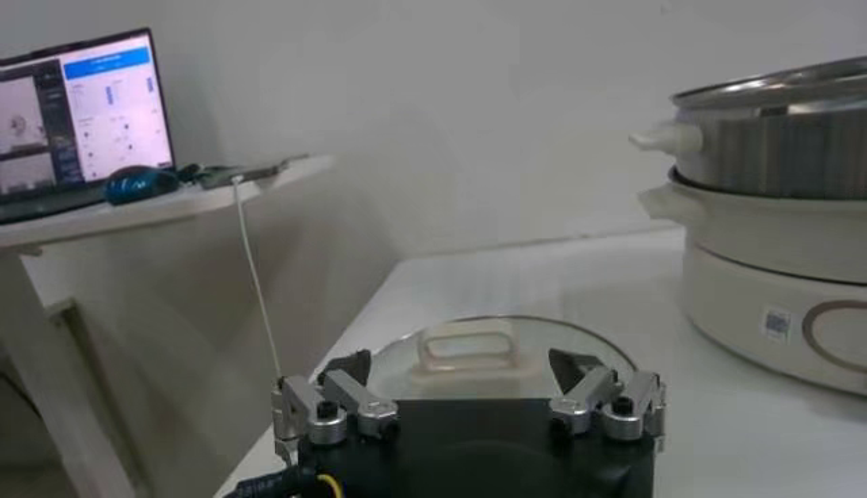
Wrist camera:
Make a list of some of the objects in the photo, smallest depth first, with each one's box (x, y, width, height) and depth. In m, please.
stainless steel steamer pot: [630, 57, 237, 142]; 0.285 m
white desk: [215, 230, 652, 268]; 0.311 m
white electric cooker: [683, 244, 184, 151]; 0.311 m
glass pot lid: [367, 315, 270, 84]; 0.392 m
blue computer mouse: [104, 165, 76, 41]; 0.482 m
white desk: [0, 157, 332, 341]; 0.717 m
laptop: [0, 28, 175, 195]; 0.751 m

